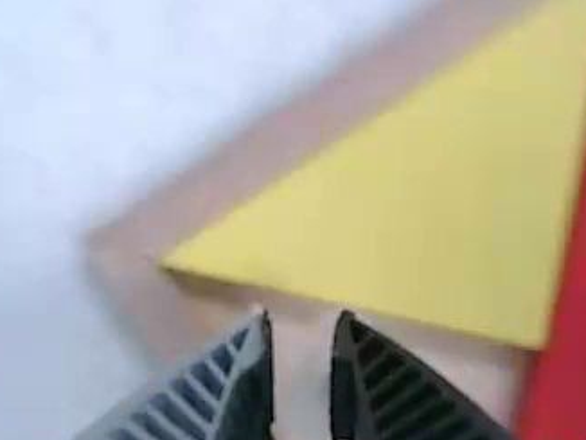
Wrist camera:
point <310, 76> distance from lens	14 cm
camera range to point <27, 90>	14 cm
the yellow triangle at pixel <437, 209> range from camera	14 cm
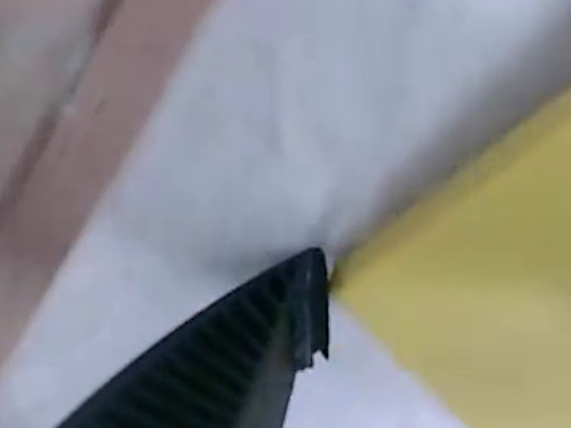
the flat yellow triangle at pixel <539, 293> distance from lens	13 cm
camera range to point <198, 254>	14 cm
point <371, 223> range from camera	13 cm
